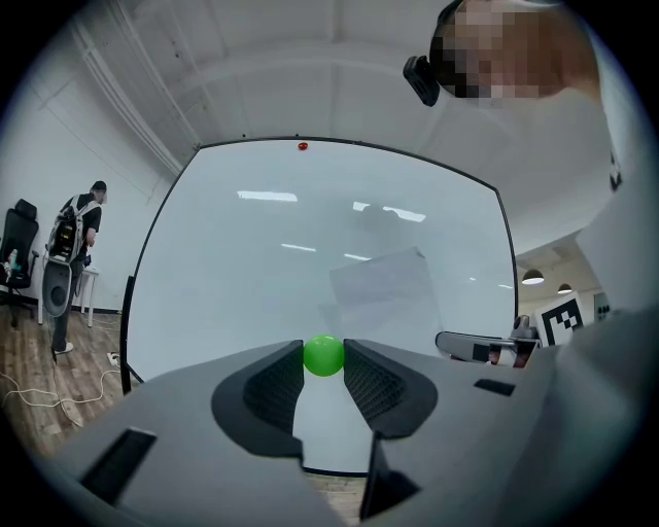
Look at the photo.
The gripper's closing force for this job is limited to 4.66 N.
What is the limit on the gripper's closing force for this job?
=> The gripper's closing force is limited to 4.66 N.
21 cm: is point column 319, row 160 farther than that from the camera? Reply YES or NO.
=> YES.
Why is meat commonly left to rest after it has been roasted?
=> Resting allows the meat to retain more of its juices when it is carved.
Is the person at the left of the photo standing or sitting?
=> The person at the left is standing.
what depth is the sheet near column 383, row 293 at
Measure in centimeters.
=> 29.0
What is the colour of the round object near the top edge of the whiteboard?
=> The round object near the top edge of the whiteboard is red.
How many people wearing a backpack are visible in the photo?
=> One person wearing a backpack is visible.
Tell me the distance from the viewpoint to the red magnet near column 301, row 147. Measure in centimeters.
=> 39.5
